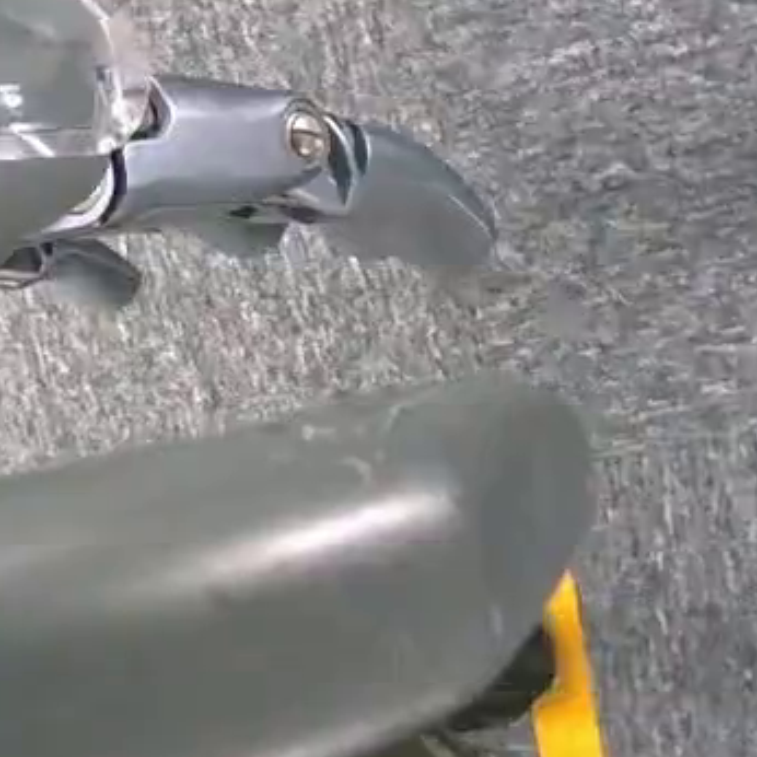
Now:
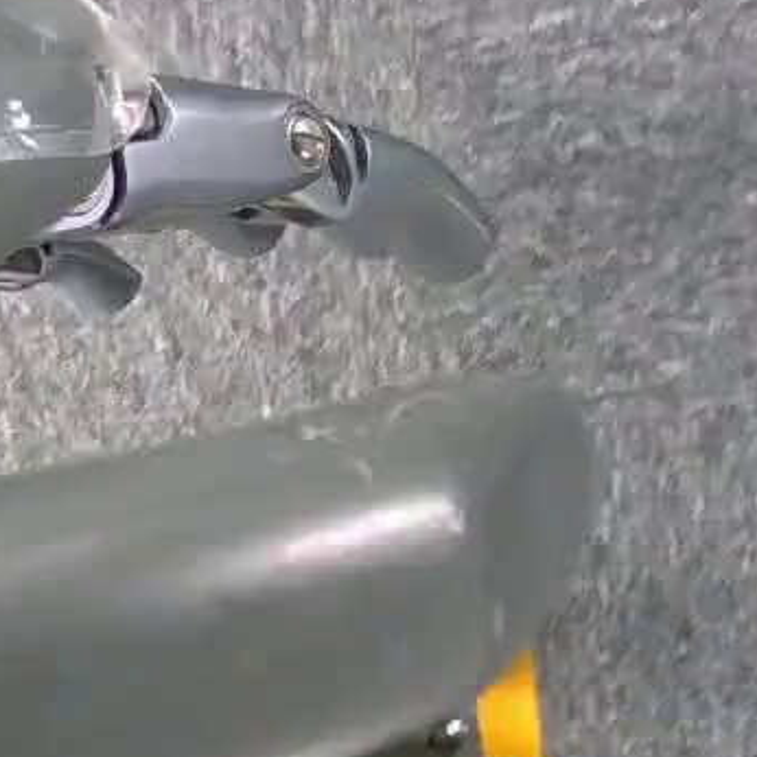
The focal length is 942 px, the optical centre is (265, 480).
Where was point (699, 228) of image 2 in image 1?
[734, 248]
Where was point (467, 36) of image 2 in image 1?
[486, 73]
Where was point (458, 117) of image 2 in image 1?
[482, 153]
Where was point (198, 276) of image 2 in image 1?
[232, 327]
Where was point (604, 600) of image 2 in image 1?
[664, 629]
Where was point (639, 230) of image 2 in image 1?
[673, 255]
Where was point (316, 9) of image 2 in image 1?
[335, 59]
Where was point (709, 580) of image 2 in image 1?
out of view
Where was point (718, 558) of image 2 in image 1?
out of view
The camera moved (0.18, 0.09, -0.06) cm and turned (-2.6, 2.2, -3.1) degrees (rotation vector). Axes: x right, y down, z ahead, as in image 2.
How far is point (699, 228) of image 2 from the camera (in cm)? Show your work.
In image 1: (734, 248)
Lens distortion: small
Corrected for the turn = (734, 248) rotated by (2.6, -2.2, 3.1) degrees = (708, 232)
Shift in x = 708 - 699 = 9 px, too small to triangulate
Depth by eye: about 20.6 cm
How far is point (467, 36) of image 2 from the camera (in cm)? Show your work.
In image 1: (486, 73)
Lens distortion: small
Corrected for the turn = (486, 73) rotated by (2.6, -2.2, 3.1) degrees = (475, 37)
Shift in x = 475 - 467 = 8 px, too small to triangulate
Depth by eye: about 20.2 cm
